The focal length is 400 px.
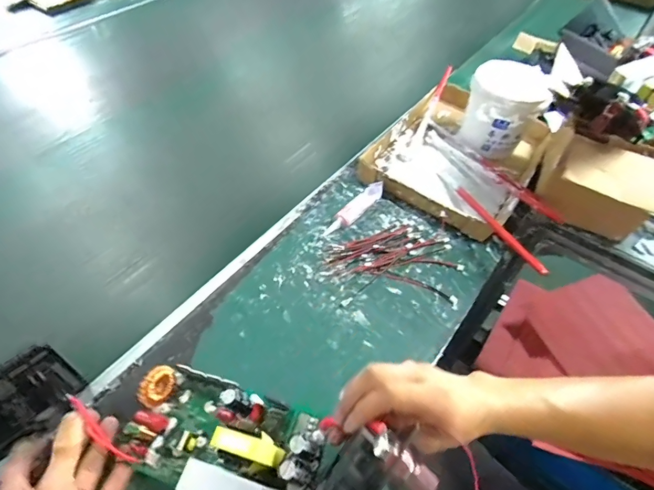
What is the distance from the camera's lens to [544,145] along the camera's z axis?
692 mm

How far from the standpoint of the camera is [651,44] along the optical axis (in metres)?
0.62

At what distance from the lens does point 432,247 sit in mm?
570

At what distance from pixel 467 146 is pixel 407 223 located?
20.5 centimetres

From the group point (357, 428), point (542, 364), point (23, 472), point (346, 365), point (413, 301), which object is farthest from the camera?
point (542, 364)

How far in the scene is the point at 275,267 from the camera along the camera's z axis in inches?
21.25

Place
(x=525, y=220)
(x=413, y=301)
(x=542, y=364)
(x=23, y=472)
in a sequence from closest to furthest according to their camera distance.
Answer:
(x=23, y=472) → (x=413, y=301) → (x=525, y=220) → (x=542, y=364)

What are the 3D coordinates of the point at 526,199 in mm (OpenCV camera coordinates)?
(298, -68, 596)

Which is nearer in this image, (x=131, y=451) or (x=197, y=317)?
(x=131, y=451)

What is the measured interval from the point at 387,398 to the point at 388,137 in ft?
1.69

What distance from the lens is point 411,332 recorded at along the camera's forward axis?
0.49 m

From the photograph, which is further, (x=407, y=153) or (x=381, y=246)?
(x=407, y=153)

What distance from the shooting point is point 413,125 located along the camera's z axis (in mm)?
759

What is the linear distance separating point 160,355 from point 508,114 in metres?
0.60

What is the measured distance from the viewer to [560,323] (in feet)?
3.18

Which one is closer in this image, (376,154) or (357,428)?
(357,428)

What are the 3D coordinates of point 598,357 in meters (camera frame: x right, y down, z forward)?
(0.633, 0.262, 0.930)

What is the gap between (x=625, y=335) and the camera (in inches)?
35.81

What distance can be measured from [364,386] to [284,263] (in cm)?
27.4

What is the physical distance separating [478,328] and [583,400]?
0.94 metres

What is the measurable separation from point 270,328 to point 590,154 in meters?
0.45

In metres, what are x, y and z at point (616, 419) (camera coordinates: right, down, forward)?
(0.253, 0.153, 0.348)

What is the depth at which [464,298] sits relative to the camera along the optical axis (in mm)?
521
